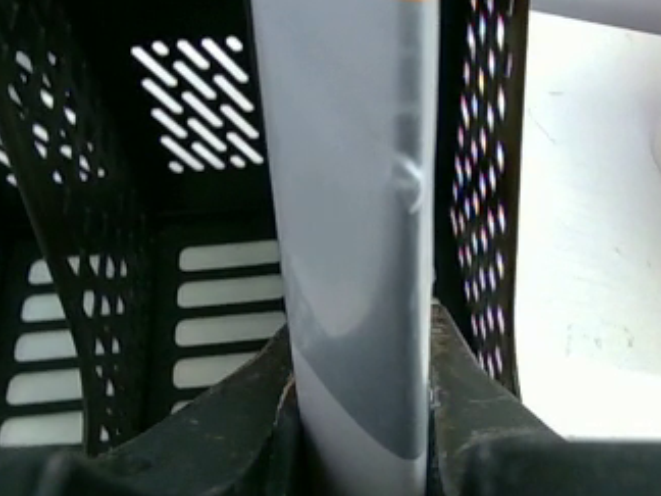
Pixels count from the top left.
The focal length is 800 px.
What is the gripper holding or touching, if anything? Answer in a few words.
A smooth, pale grey, box-like object
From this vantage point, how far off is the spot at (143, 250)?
41.7 centimetres
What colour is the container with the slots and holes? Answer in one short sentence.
The container is black.
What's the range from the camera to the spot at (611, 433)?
38.5 centimetres
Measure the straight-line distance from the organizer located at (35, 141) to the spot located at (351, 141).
24.8 centimetres
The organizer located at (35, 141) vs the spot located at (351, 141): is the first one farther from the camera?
Yes
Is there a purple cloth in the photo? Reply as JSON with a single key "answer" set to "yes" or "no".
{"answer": "no"}
